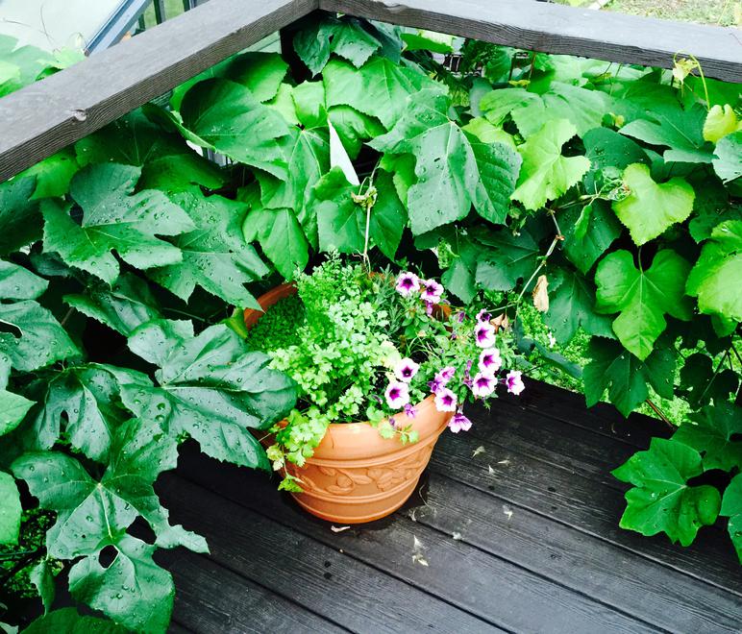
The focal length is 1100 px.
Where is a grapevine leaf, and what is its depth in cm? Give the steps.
Position in the image: (105, 496)
Edge pixels: (39, 499), (174, 467)
Span in pixels = √((174 - 39)² + (499 - 467)²) = 139 px
Physical span ≈ 19.7 cm
Distance = focal length × physical span / span in pixels = 1100 × 19.7 / 139 = 155.9 cm
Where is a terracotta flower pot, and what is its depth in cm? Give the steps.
Position in the image: (360, 457)
Edge pixels: (259, 298), (393, 511)
Span in pixels = √((393 - 259)² + (511 - 298)²) = 252 px
Physical span ≈ 44.3 cm
Distance = focal length × physical span / span in pixels = 1100 × 44.3 / 252 = 193.4 cm
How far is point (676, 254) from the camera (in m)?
1.91
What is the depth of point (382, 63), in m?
1.98
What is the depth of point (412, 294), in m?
1.94
